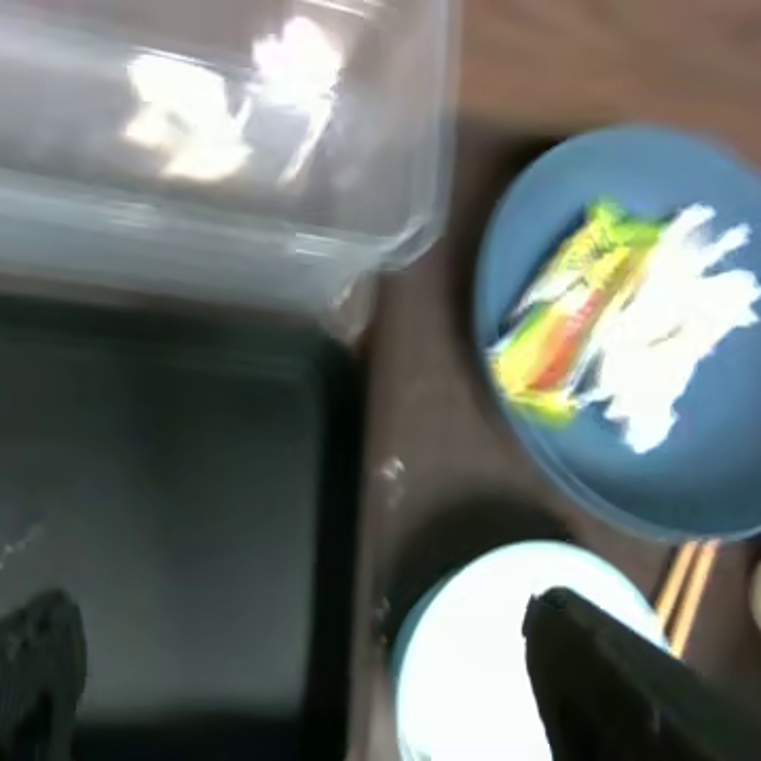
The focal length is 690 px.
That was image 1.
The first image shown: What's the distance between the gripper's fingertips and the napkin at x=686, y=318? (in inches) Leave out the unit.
12.6
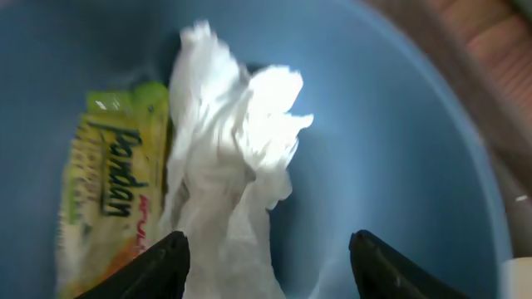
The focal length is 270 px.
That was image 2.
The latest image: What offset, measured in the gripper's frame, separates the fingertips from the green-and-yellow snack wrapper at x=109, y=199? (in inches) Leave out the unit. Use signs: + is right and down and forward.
(-2.3, -0.5, +0.4)
